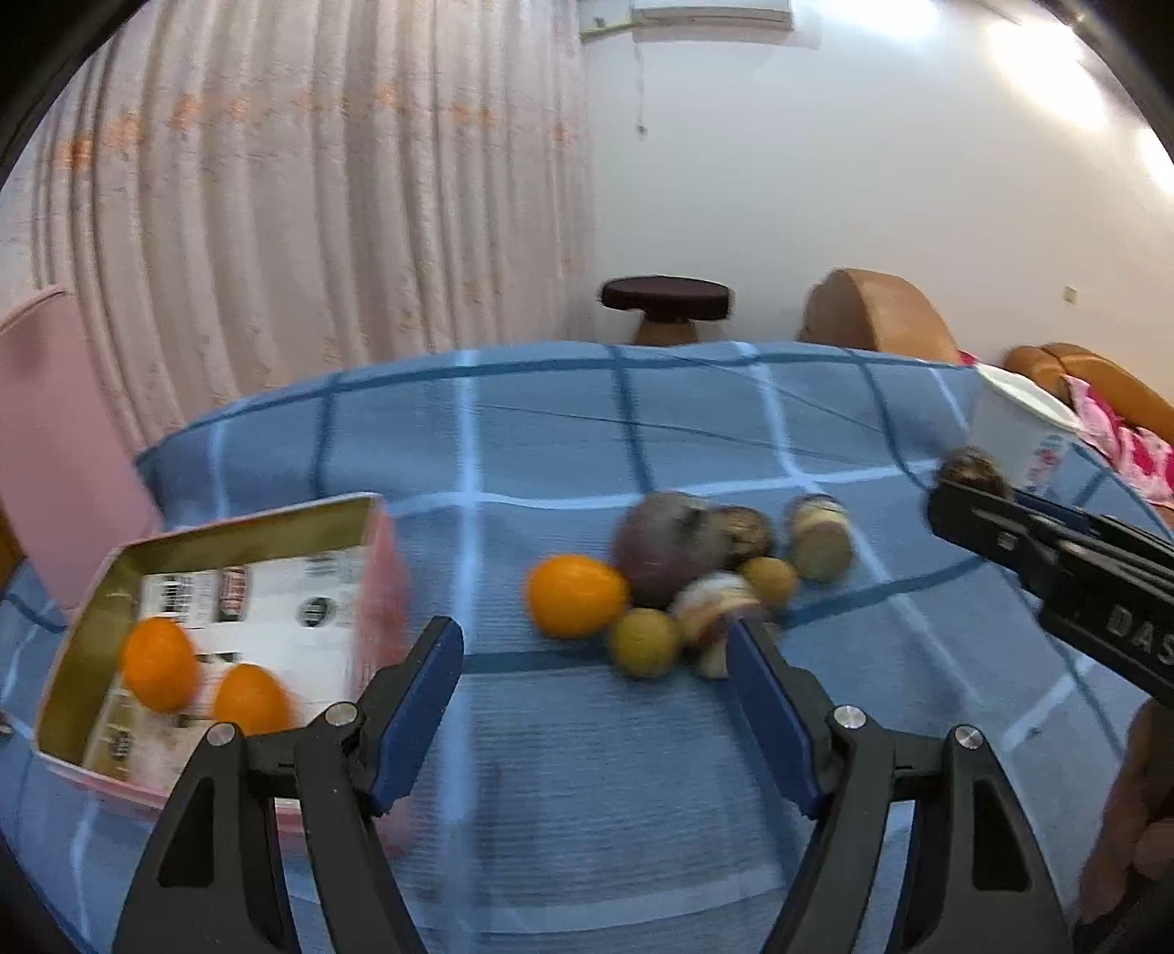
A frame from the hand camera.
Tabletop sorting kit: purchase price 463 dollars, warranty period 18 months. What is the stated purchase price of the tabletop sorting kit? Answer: The stated purchase price is 463 dollars.
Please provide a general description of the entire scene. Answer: A gripper with dark jaws and blue inner pads faces a table covered with a blue checked cloth, on which an assortment of round and rounded items is gathered. An open pink box holding two orange fruits stands to the left, while a second gripper holds a small brown item near a white cup on the right. Pale curtains, a white wall, a dark-topped stool and brown furniture are visible in the background.
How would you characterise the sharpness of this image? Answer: Soft and slightly blurred.
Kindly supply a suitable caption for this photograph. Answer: Grippers at work over a cloth-covered table with fruit and other small items.
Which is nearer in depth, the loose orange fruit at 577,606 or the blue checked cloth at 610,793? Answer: the blue checked cloth
